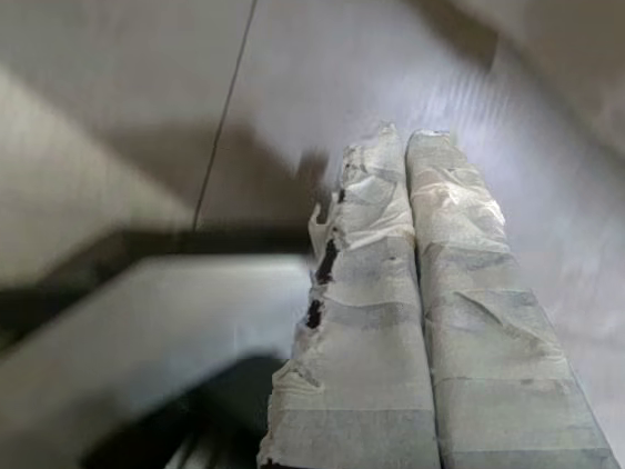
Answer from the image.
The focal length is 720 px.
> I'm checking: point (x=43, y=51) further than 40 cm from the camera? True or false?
True
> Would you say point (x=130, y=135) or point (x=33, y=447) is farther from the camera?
Point (x=130, y=135) is further away.
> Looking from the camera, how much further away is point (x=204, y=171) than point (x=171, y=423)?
14.7 cm, approximately.
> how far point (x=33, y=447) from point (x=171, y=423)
I get 9.5 cm.
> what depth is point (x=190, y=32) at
Close to 64.6 cm.
